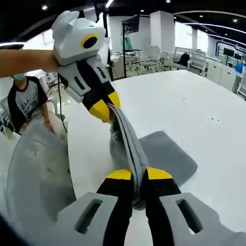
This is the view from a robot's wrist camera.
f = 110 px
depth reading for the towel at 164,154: 299 mm
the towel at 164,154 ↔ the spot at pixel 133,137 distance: 215 mm
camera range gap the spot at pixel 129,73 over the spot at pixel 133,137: 3179 mm
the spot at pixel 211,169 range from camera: 217 mm
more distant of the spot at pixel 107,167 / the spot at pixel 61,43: the spot at pixel 107,167
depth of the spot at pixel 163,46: 3527 mm
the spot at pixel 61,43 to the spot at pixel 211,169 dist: 438 mm
